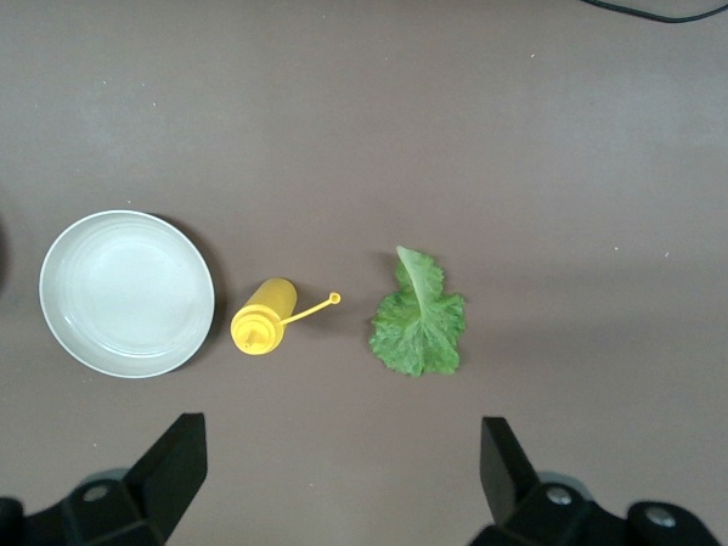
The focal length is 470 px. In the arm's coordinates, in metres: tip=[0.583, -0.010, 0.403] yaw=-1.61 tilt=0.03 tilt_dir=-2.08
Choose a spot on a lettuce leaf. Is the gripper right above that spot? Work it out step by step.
Lettuce leaf: at (417, 321)
Where the gripper would land: (358, 263)
Error right in the image ≈ 0.070 m
Error up in the image ≈ -0.067 m
Image right, in the arm's axes = (cos(yaw), sin(yaw)) = (cos(-1.61), sin(-1.61)) = (-0.039, -0.999)
Image up, in the arm's axes = (-sin(yaw), cos(yaw)) = (0.999, -0.039)
Move = error right × image right + error up × image up = 0.070 × (-0.039, -0.999) + (-0.067) × (0.999, -0.039) = (-0.070, -0.067) m
Goal = tip + move = (0.583, -0.010) + (-0.070, -0.067) = (0.513, -0.077) m
Distance to move = √((-0.070)² + (-0.067)²) = 0.097 m
Lined up (within 0.02 m)? 0.097 ≥ 0.02, so no
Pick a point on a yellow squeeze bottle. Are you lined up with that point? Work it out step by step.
Yellow squeeze bottle: at (258, 324)
Where the gripper would land: (358, 263)
Error right in the image ≈ -0.087 m
Error up in the image ≈ -0.032 m
Image right, in the arm's axes = (cos(yaw), sin(yaw)) = (cos(-1.61), sin(-1.61)) = (-0.039, -0.999)
Image up, in the arm's axes = (-sin(yaw), cos(yaw)) = (0.999, -0.039)
Move = error right × image right + error up × image up = -0.087 × (-0.039, -0.999) + (-0.032) × (0.999, -0.039) = (-0.029, 0.088) m
Goal = tip + move = (0.583, -0.010) + (-0.029, 0.088) = (0.554, 0.078) m
Distance to move = √((-0.029)² + 0.088²) = 0.093 m
Lined up (within 0.02 m)? 0.093 ≥ 0.02, so no
